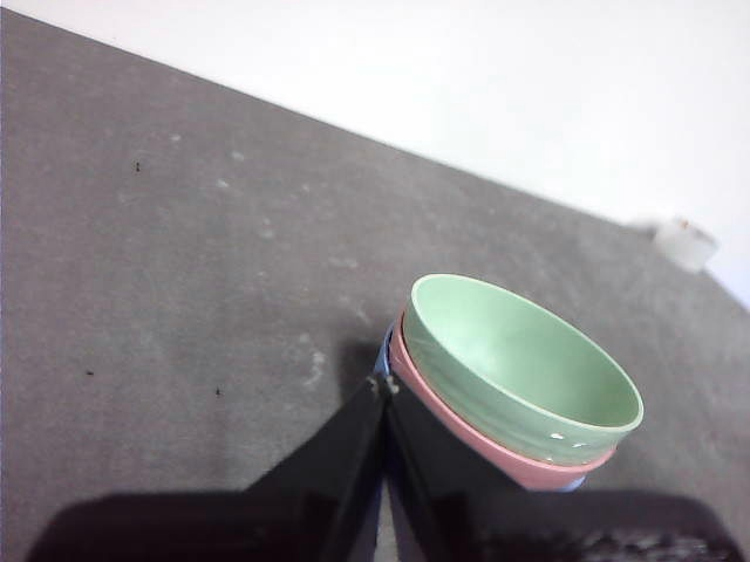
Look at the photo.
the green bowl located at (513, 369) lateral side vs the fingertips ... right
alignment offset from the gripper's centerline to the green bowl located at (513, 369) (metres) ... 0.097 to the right / 0.129 down
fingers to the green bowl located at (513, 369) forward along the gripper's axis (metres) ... 0.235
